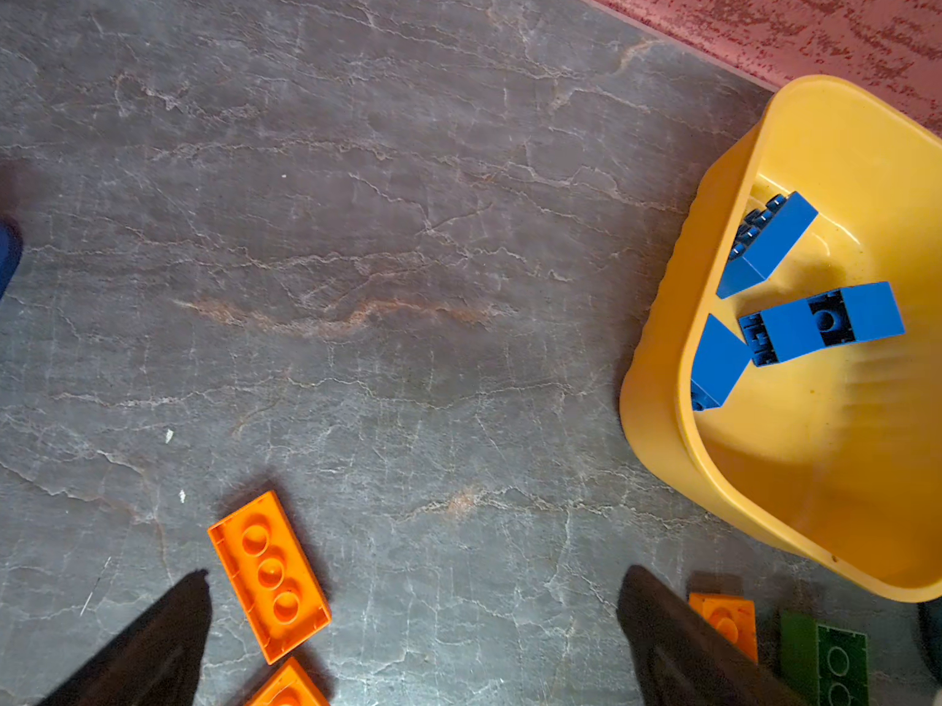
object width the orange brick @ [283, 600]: 3.5 cm
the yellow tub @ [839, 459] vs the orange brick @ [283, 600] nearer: the orange brick
